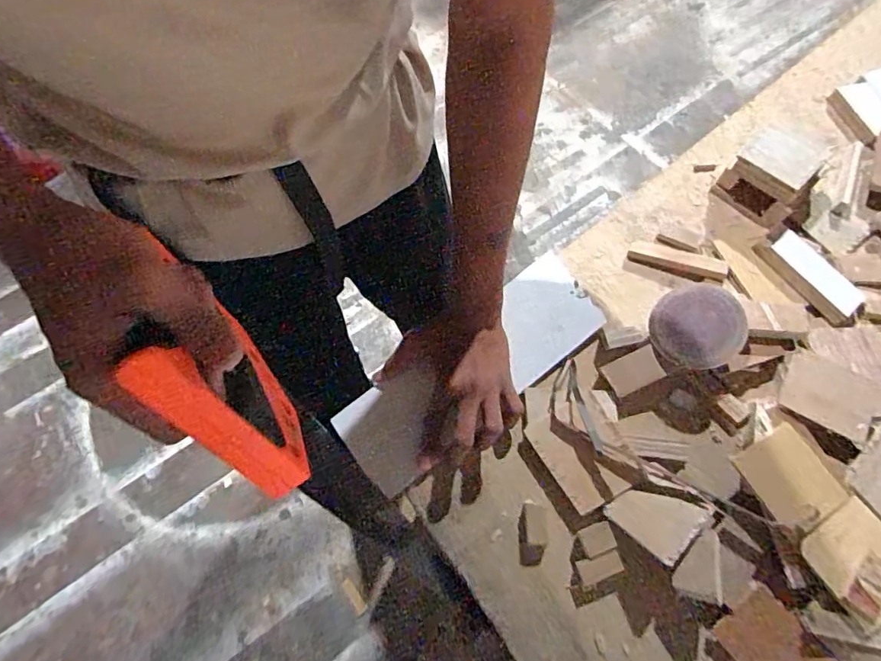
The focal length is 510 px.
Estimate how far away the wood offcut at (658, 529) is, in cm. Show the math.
Endpoints: (617, 496), (685, 552)
Physical span ≈ 7.5 cm
Apparent span = sqrt((685 - 617)^2 + (552 - 496)^2) = 88 px
Depth = focal length * physical span / apparent span = 510 * 7.5 / 88 = 43.5 cm
